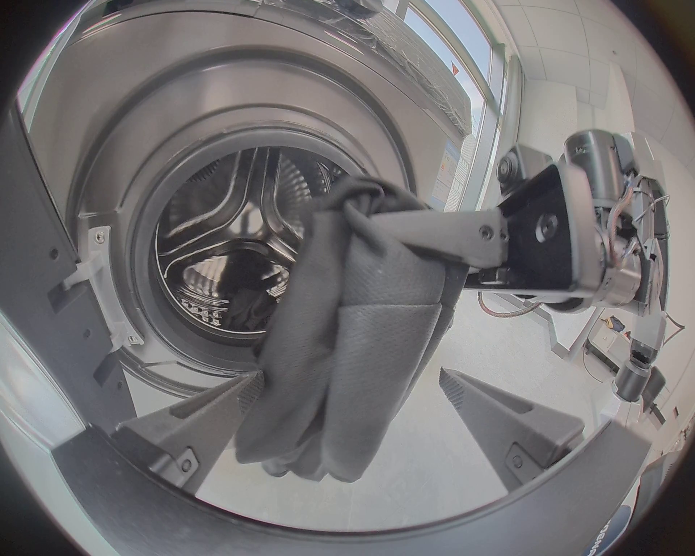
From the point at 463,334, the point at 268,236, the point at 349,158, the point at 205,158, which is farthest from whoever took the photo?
the point at 463,334

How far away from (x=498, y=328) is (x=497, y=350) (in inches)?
13.63

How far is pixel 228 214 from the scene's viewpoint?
14.32 inches

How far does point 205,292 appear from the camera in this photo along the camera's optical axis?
0.42 m

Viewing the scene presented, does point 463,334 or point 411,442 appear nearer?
point 411,442

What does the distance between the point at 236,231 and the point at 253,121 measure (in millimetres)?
334

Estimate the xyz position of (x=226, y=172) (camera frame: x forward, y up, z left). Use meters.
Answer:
(0.329, 0.228, 0.261)

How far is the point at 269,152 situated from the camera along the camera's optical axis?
1.183 ft

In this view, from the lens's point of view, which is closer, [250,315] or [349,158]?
[349,158]

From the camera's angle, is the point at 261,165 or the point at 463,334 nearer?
the point at 261,165

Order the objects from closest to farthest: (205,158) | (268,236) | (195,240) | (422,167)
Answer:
(205,158) → (422,167) → (195,240) → (268,236)

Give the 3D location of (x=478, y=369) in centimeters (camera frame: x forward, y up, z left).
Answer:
(75.5, -45.3, -64.6)

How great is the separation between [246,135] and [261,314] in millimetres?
340

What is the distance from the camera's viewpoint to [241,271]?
46.9 cm

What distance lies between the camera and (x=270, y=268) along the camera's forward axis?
51.6 centimetres

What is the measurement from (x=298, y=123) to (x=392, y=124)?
0.12m

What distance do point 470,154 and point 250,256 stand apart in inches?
79.27

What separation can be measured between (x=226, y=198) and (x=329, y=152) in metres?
0.31

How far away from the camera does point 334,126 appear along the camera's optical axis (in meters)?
0.16

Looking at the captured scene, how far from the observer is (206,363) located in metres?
0.19

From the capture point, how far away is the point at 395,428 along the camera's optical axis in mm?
466

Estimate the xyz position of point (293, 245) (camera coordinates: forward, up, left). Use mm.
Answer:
(515, 92, 151)

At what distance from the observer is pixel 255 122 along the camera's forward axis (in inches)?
4.74
